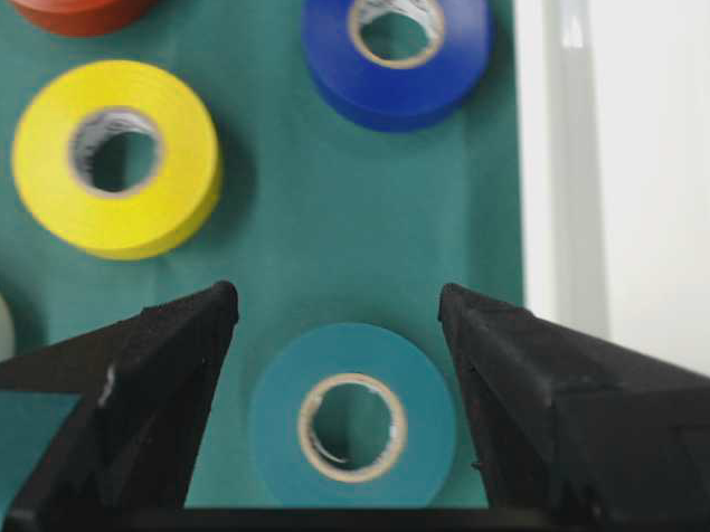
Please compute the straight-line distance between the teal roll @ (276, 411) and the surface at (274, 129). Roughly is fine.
11cm.
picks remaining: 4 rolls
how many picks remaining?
4 rolls
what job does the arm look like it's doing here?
Picking up rolls of tape
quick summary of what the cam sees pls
Two dark gripper fingers over a green surface with several colored tape rolls, and a white tray-like object on the right.
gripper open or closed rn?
The gripper is open, with a clear gap between its fingers.
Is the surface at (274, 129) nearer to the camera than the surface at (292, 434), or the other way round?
The surface at (292, 434).
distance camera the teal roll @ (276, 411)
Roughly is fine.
26cm.
